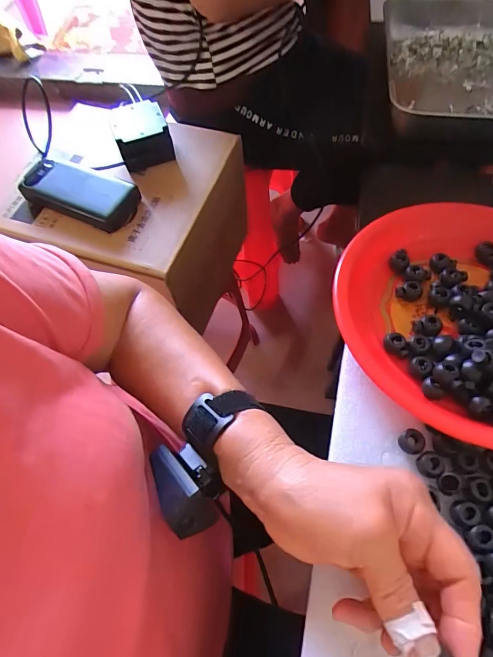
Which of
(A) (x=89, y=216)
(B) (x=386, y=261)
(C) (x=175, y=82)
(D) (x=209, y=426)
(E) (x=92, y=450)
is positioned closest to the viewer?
(E) (x=92, y=450)

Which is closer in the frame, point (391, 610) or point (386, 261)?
point (391, 610)

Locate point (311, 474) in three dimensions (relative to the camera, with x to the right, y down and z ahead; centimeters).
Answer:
(3.8, 8.5, 22.3)

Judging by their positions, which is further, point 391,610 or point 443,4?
point 443,4

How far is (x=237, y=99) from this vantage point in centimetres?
66.6

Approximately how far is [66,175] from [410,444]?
20.44 inches

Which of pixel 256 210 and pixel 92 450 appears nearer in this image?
pixel 92 450

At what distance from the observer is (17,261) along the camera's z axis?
0.252 m

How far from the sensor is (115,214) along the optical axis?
50.1 centimetres

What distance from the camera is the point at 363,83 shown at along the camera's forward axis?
0.673 m

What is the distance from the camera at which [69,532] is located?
0.210m

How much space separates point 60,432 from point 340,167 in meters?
0.739

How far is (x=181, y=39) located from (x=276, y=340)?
75.6 cm

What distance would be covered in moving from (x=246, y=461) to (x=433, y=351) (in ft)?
0.559

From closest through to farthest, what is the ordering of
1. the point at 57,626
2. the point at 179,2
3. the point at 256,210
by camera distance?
the point at 57,626 → the point at 179,2 → the point at 256,210

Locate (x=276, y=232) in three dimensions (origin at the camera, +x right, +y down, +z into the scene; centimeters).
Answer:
(8.2, -26.3, 105.1)

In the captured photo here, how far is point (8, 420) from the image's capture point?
202 millimetres

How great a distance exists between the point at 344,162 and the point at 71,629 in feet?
2.608

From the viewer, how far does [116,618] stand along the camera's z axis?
22.5cm

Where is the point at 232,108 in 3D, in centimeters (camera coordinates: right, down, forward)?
(-2.5, -39.4, 68.9)

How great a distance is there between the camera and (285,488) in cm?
22.0

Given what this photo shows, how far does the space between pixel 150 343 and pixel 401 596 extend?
23.5cm

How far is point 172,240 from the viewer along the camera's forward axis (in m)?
0.495
